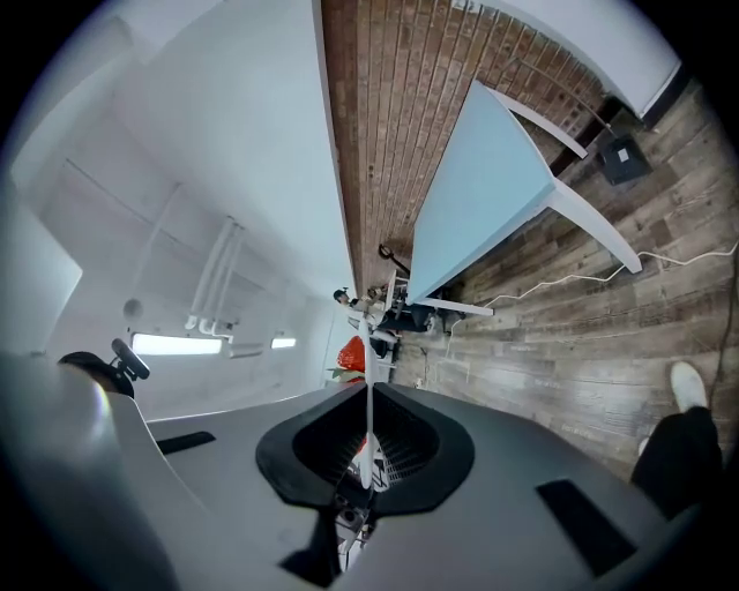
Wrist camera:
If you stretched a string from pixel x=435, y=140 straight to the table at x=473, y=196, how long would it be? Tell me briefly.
Straight line: 0.6 metres.
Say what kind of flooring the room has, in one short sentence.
The room has a wood-look plank floor.
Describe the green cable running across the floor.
The cable running across the floor is white, not green.
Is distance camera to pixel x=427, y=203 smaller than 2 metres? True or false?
True
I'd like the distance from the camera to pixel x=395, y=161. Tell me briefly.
1.0 metres from the camera.
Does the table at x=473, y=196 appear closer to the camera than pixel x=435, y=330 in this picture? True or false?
True
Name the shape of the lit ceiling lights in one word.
Rectangular
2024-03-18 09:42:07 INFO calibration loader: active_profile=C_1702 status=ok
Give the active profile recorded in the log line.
C_1702
